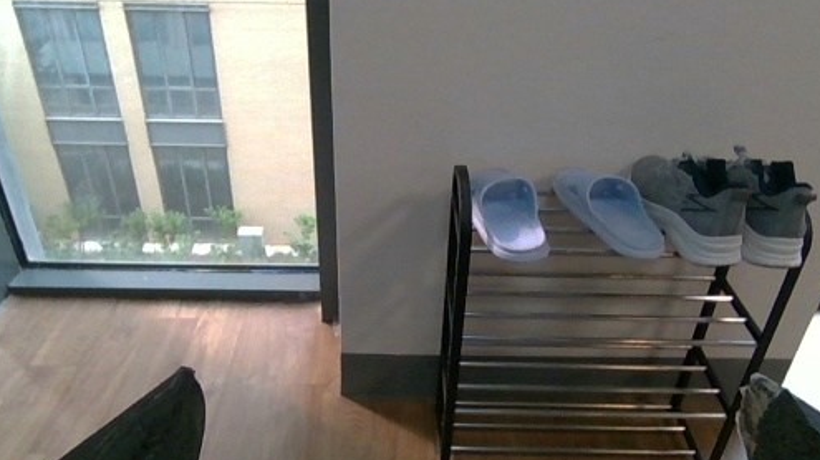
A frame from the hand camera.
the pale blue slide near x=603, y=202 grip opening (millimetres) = 82
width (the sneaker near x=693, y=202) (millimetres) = 121
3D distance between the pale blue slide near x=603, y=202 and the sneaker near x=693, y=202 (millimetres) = 112
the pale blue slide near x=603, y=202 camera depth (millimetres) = 890
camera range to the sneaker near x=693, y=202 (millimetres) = 834
